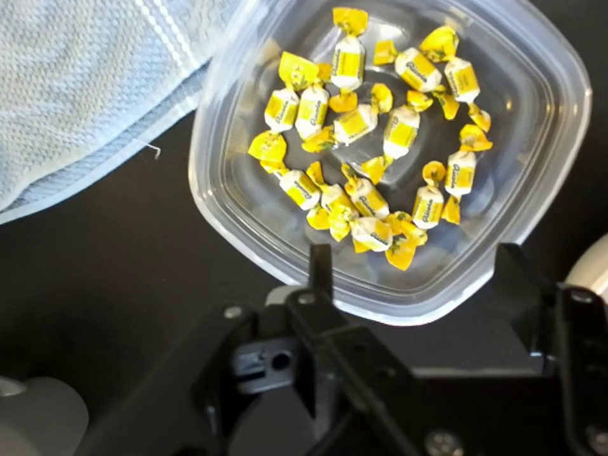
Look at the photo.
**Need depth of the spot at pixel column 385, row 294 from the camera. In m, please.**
I'd estimate 0.253 metres.

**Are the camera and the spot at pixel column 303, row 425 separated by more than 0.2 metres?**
yes

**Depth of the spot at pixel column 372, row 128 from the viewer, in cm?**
The camera is 26.4 centimetres from the spot at pixel column 372, row 128.

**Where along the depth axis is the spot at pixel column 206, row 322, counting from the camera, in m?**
Depth: 0.114 metres.

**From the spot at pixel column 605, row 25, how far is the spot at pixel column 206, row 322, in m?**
Around 0.251 metres, point to point.

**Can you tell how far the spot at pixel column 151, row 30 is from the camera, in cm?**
Roughly 26.5 centimetres from the viewpoint.

